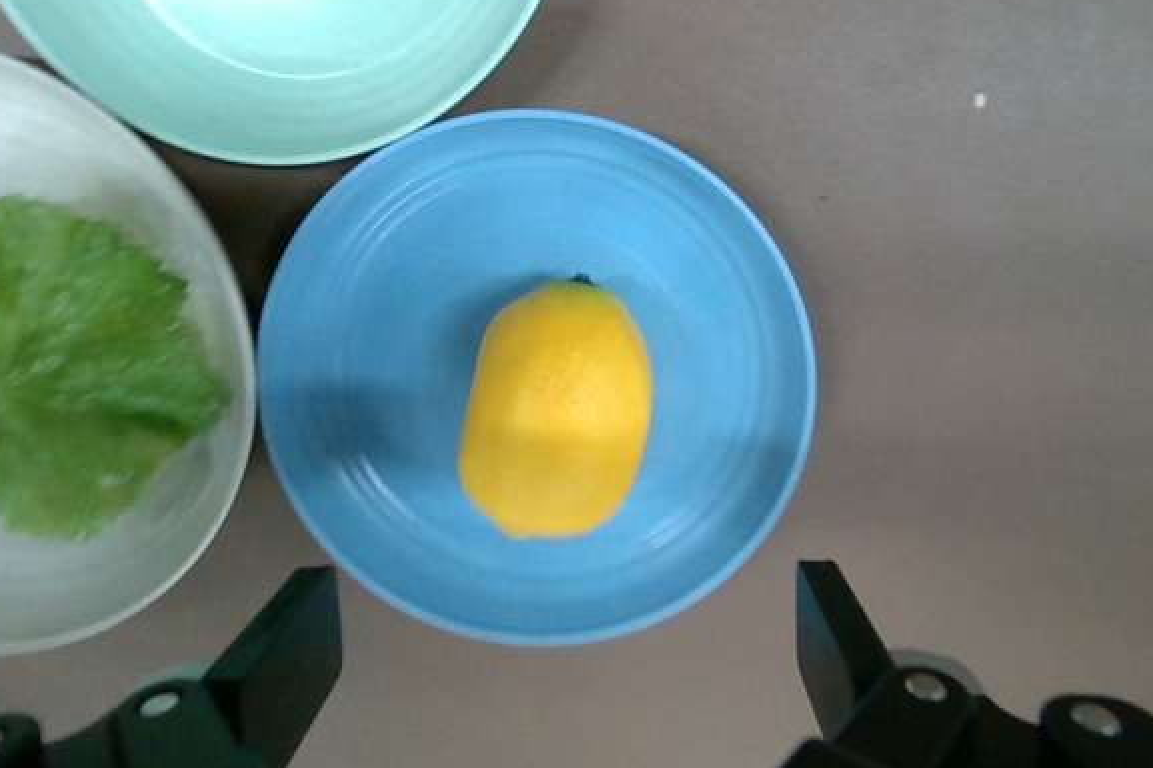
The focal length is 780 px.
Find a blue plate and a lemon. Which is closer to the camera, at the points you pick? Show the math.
Blue plate: pixel (715, 313), depth ≈ 27.5 cm
Lemon: pixel (557, 407), depth ≈ 23.7 cm
Depths: 23.7 < 27.5
Answer: lemon
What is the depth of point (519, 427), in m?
0.237
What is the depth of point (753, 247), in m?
0.260
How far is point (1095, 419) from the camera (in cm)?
29.8
